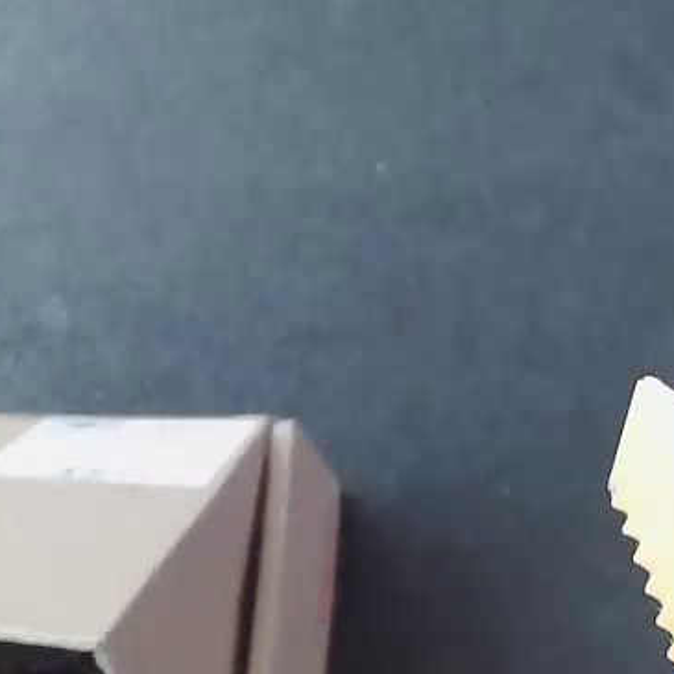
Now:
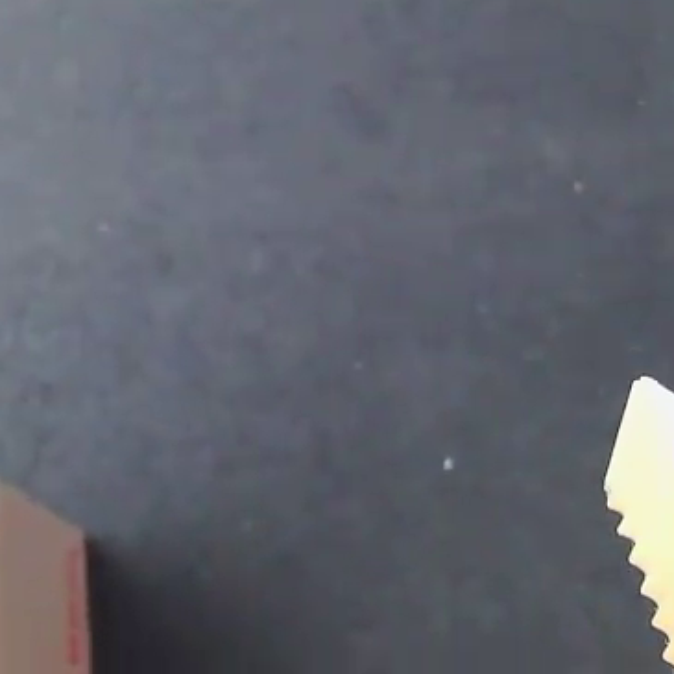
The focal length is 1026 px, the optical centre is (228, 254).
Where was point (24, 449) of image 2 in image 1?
[285, 395]
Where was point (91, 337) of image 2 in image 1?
[360, 287]
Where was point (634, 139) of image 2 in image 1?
out of view
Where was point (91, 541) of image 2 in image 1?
[346, 496]
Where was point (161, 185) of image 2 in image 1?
[435, 142]
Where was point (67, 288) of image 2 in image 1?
[337, 236]
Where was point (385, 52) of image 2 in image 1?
[648, 34]
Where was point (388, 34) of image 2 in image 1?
[651, 16]
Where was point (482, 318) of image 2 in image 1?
out of view
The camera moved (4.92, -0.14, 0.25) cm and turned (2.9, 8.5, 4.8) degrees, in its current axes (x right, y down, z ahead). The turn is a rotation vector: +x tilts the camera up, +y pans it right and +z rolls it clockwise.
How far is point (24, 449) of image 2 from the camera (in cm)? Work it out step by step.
Same point in image 1: (285, 395)
Lens distortion: too large to triangulate
Estimated depth ≈ 38.9 cm
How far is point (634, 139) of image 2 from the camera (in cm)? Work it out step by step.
Same point in image 1: out of view, so can't triangulate
Estimated depth ≈ 39.9 cm
